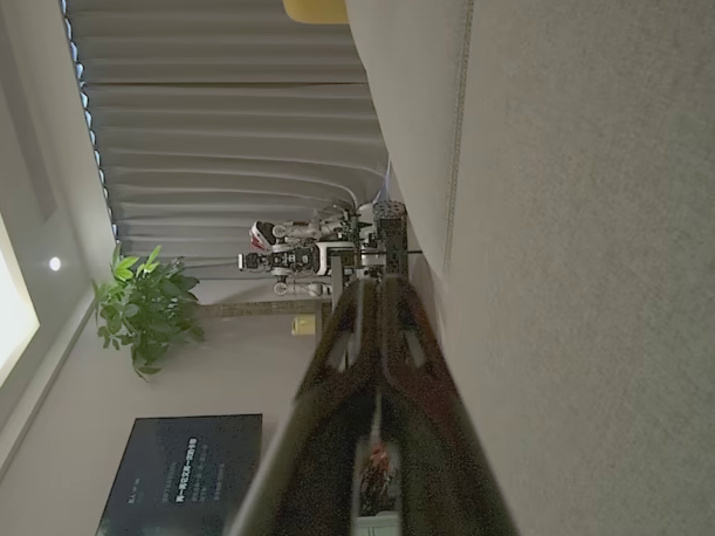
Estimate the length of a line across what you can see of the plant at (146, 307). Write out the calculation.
Physical span ≈ 72.1 cm
Edges: (142, 262), (154, 372)
Span in pixels = sqrt((154 - 142)^2 + (372 - 262)^2) = 111 px
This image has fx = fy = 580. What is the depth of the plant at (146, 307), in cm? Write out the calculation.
Depth = focal length * physical span / span in pixels = 580 * 72.1 / 111 = 376.7 cm
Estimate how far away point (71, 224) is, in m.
4.199
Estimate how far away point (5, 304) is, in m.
3.439
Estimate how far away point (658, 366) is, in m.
0.201
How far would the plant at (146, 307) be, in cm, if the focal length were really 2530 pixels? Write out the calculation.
Depth = focal length * physical span / span in pixels = 2530 * 72.1 / 111 = 1643.4 cm
